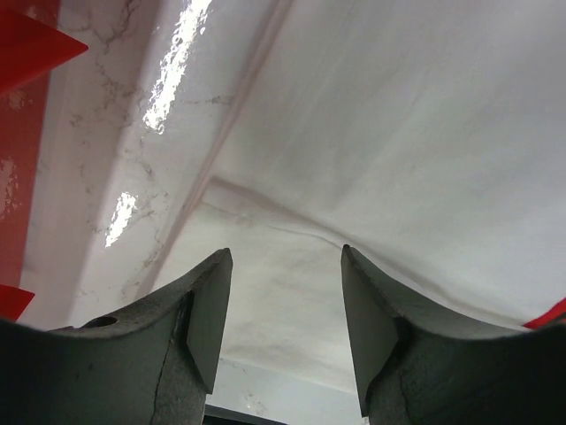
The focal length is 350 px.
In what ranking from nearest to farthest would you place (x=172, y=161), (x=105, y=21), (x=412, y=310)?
(x=412, y=310), (x=105, y=21), (x=172, y=161)

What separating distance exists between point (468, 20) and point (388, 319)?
110mm

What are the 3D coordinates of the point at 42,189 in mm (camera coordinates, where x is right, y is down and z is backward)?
(-116, -11, -162)

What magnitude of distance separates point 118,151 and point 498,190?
176mm

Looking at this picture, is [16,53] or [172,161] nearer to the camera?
[16,53]

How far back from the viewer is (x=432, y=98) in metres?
0.14

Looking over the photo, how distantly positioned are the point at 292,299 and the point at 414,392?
14.7 cm

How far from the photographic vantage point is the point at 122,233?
0.18m

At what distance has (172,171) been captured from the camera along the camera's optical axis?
15.7cm

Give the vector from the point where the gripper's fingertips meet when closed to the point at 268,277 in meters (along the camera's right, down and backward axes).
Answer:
(-0.009, 0.017, -0.048)

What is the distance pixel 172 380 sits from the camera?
0.252 ft

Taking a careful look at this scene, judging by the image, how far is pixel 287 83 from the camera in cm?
13.4

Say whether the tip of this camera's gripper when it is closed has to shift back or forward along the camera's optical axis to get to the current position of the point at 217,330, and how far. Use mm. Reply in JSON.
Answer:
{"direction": "back", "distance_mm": 27}

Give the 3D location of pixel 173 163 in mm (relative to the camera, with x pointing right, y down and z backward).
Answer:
(-51, -23, -155)

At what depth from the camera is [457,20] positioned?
0.399 feet

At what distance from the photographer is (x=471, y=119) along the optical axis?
143 mm

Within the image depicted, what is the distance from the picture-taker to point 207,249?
0.18 meters

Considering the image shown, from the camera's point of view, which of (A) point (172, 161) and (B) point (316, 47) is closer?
(B) point (316, 47)

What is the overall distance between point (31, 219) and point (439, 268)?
0.714ft

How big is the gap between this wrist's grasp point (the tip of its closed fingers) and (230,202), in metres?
0.04

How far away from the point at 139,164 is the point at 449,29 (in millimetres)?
136

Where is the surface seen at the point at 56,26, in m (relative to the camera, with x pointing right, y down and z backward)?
(-0.082, -0.066, -0.121)

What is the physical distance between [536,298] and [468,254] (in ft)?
0.21

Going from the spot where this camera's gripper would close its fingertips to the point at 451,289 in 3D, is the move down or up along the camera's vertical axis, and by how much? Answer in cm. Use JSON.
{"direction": "down", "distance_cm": 2.7}

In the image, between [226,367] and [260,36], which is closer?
[260,36]

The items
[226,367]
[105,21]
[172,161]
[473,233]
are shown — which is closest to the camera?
[105,21]

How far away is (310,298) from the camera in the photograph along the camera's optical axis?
209 millimetres
